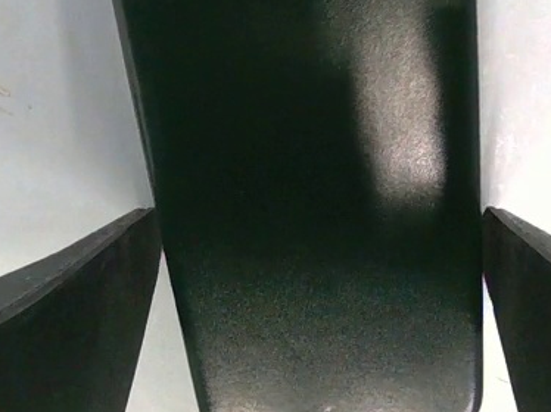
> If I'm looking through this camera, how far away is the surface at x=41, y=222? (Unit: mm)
158 millimetres.
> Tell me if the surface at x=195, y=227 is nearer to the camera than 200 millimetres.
Yes.
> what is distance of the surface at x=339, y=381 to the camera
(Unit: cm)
14.0 centimetres.
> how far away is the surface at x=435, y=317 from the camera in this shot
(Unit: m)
0.134 metres.
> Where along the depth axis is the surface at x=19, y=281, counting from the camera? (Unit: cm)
10.1 centimetres.
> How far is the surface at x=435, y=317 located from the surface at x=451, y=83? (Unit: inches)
2.1 inches.
